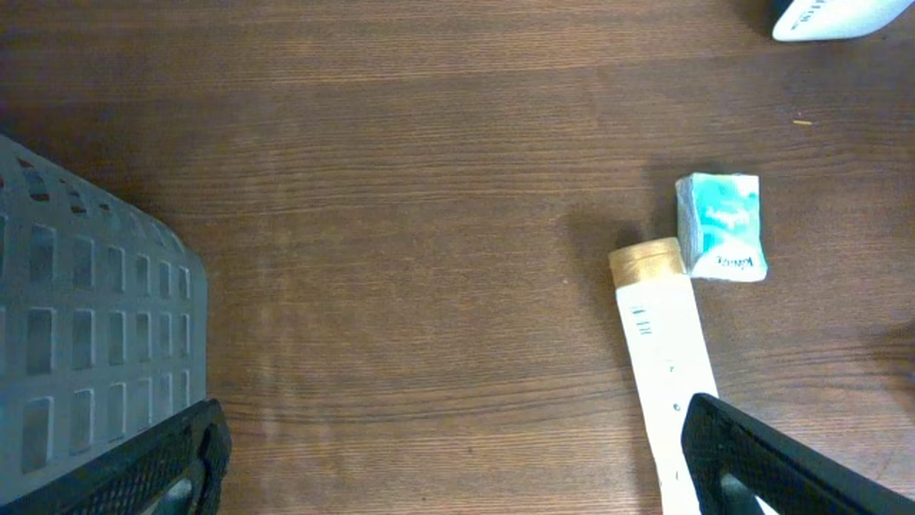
the grey perforated basket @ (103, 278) offset left or right of the jaws (mm; use signs: + is left): 172
the grey perforated basket ahead of fingertips along the approach axis (mm): 125
